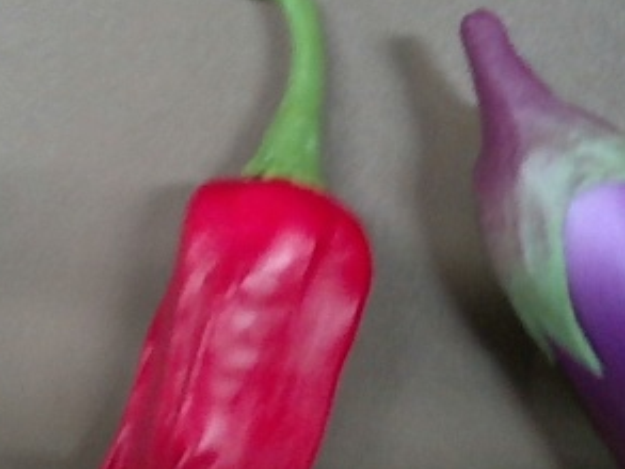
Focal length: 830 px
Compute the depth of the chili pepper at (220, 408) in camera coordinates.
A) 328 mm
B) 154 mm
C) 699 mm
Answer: B
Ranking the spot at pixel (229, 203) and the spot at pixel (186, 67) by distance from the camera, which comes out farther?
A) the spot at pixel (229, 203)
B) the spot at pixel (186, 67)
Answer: B
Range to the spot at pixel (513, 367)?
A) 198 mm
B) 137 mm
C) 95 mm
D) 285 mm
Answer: A
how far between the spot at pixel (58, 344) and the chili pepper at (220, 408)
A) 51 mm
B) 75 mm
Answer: A
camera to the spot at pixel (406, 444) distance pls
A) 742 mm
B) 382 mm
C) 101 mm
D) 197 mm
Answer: D
